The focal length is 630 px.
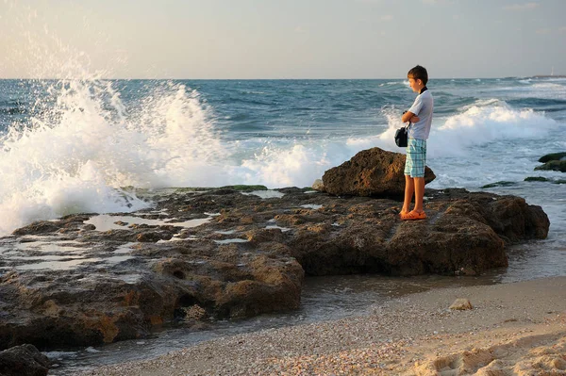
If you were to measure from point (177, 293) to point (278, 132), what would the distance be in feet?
47.9

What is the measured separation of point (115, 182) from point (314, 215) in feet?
13.5

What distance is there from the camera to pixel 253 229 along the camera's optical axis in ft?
20.5

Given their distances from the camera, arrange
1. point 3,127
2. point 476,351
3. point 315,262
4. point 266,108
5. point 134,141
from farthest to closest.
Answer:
point 266,108 → point 3,127 → point 134,141 → point 315,262 → point 476,351

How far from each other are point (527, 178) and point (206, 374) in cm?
939

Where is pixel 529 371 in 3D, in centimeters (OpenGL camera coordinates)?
(113, -84, -288)

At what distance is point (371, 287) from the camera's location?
552 cm

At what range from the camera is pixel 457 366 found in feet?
10.1

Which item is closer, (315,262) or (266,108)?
(315,262)

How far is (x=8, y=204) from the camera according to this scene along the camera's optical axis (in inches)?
293

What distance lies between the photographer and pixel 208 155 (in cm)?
1286

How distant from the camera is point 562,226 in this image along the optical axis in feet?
25.7

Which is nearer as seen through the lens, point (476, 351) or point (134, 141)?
point (476, 351)

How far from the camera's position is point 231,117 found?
2319 cm

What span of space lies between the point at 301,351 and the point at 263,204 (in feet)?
13.0

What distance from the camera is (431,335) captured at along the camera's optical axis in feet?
13.1

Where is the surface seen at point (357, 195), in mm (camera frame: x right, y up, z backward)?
(981, -99, -8219)

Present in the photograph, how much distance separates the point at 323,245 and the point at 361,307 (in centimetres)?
111

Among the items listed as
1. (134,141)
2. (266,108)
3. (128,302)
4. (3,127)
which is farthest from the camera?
(266,108)

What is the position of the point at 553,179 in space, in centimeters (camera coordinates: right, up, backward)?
(497, 16, -1155)

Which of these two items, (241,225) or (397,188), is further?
(397,188)

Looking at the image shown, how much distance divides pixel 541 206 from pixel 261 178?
192 inches

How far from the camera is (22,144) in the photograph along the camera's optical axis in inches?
370
